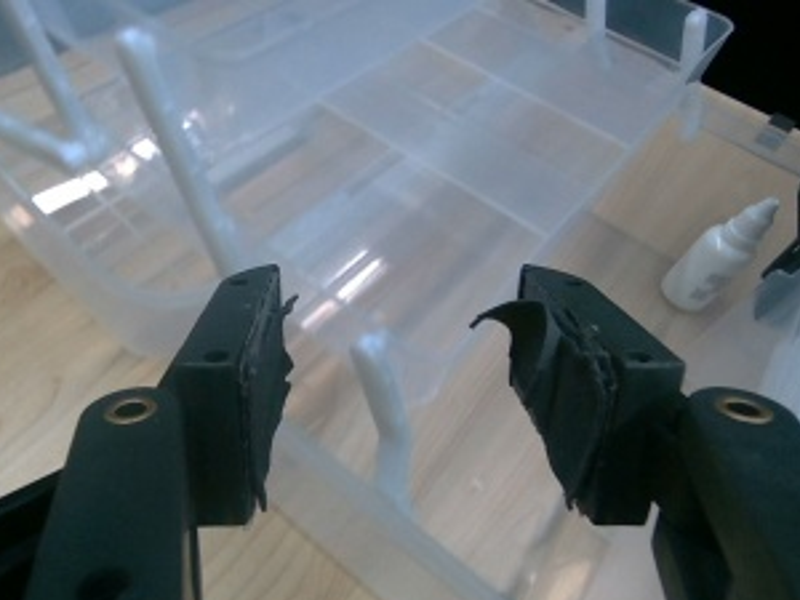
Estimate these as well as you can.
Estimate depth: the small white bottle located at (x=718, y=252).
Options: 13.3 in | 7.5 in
13.3 in
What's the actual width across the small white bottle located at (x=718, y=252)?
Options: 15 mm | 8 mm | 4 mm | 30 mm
30 mm
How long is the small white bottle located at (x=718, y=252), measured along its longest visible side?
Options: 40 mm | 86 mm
86 mm
